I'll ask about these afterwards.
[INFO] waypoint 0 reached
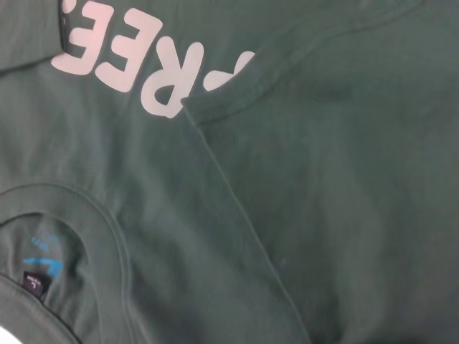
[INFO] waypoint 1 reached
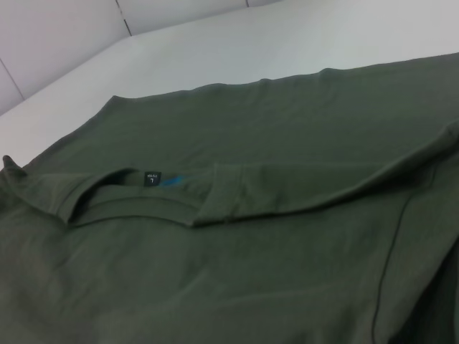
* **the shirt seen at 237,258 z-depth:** 296 millimeters
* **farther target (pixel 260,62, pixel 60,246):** pixel 260,62
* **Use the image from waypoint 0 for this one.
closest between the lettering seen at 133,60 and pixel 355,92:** pixel 355,92
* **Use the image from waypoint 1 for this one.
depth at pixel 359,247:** 267 millimeters
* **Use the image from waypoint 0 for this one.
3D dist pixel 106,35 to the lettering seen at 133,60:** 33 millimeters
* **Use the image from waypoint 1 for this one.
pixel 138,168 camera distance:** 472 millimeters
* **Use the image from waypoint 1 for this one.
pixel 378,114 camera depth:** 403 millimeters
